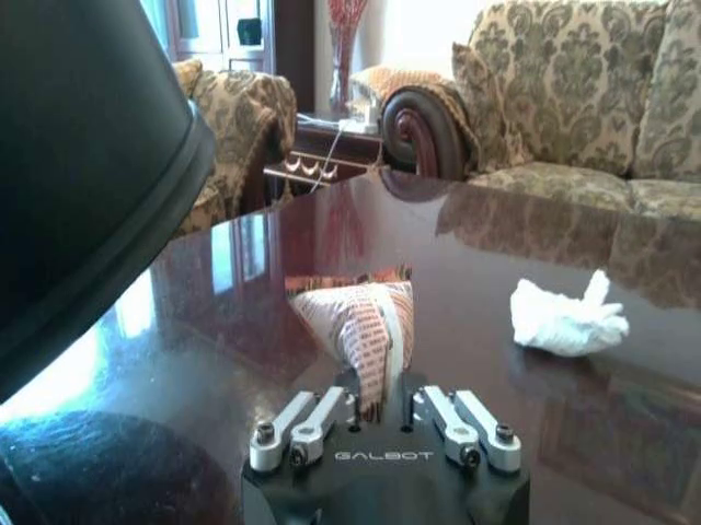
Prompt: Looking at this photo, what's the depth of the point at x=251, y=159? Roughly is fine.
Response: 1024 millimetres

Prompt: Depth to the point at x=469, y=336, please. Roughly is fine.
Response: 326 millimetres

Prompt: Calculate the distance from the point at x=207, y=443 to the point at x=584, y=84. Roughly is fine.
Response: 1784 millimetres

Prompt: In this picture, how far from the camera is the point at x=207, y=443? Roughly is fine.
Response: 221 millimetres

